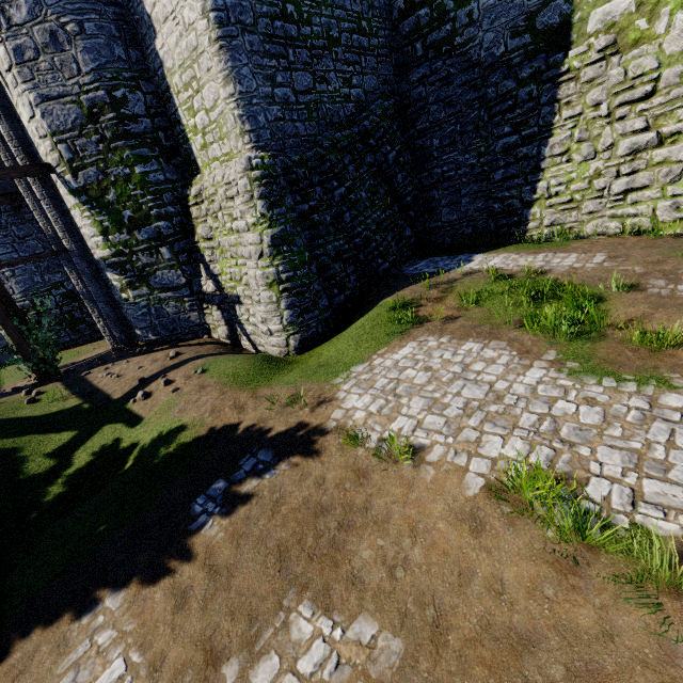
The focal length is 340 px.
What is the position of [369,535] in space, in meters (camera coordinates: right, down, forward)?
(0.38, 2.60, 4.59)

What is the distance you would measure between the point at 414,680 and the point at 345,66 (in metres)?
15.4

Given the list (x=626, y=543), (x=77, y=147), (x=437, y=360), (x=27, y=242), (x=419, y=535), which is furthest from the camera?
(x=27, y=242)

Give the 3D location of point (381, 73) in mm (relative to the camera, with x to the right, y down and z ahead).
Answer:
(1547, -10377, 13203)

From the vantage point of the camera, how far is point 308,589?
4227mm

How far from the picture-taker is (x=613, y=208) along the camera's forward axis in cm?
1077

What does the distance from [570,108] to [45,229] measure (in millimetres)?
20978

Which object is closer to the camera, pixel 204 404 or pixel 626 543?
pixel 626 543

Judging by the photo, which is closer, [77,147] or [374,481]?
[374,481]

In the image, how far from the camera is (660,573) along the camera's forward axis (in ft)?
9.77

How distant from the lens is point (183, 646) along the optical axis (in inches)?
158

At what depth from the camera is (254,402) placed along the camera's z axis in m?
8.05

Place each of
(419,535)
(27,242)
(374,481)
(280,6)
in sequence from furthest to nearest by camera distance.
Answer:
(27,242) → (280,6) → (374,481) → (419,535)

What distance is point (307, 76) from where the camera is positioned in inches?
426

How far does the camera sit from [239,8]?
9.05 m

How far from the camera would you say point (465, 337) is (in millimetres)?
7906

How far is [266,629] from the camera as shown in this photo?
3969mm

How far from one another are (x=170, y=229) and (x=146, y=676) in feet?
40.9

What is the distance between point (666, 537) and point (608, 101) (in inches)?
484

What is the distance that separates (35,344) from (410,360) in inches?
520

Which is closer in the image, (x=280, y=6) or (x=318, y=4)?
(x=280, y=6)

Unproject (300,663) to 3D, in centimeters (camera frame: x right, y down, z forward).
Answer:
(-43, 339, 360)

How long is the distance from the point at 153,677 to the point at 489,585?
387 centimetres
